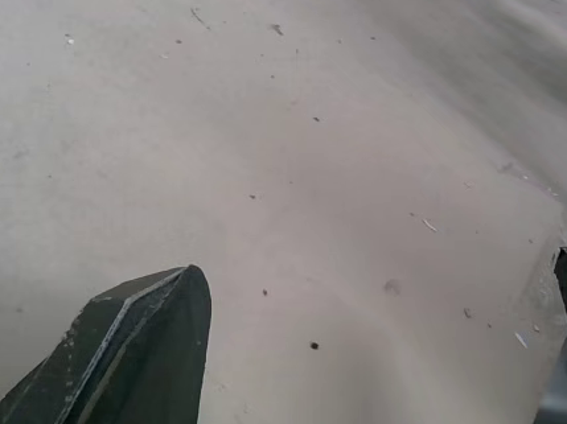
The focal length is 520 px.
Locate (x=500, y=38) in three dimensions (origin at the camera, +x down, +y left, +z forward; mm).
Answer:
(-102, -128, 307)

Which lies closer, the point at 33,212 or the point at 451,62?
the point at 33,212

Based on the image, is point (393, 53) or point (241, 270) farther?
point (393, 53)

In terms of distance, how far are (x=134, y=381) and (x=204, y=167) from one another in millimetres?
102

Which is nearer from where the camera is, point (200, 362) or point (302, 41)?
point (200, 362)

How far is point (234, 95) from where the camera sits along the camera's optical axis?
187 mm

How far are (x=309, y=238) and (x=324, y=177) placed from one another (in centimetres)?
2.8

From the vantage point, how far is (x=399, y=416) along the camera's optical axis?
0.129m

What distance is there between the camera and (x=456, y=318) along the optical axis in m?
0.156

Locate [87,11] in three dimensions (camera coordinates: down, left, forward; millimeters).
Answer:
(-67, 65, 189)

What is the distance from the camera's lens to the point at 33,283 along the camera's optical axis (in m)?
0.121

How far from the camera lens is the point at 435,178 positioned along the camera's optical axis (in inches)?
7.77

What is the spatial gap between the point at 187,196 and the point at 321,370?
0.061m

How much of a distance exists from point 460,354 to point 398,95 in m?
0.120

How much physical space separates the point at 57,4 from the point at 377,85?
0.400ft

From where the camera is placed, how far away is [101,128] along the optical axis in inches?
6.18

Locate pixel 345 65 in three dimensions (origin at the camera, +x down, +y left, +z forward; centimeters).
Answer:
(-6.1, -2.7, 22.6)

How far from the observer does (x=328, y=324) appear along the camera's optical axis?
0.139 metres

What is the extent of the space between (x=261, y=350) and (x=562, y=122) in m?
0.219

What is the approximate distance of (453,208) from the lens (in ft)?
0.625

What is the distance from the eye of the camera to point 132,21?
0.194 metres

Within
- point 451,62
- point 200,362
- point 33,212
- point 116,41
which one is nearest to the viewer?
point 200,362

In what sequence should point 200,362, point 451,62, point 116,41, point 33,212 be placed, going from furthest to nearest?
1. point 451,62
2. point 116,41
3. point 33,212
4. point 200,362
